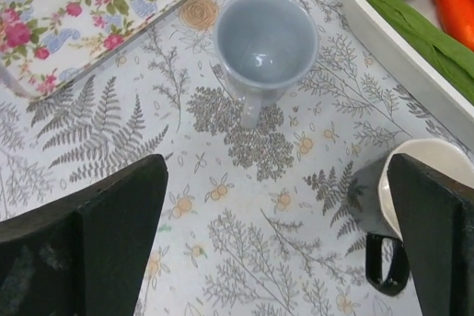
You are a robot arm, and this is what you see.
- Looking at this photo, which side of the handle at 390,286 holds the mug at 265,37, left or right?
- Left
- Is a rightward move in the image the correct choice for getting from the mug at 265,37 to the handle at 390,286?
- Yes
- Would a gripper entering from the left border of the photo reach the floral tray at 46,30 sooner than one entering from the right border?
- Yes
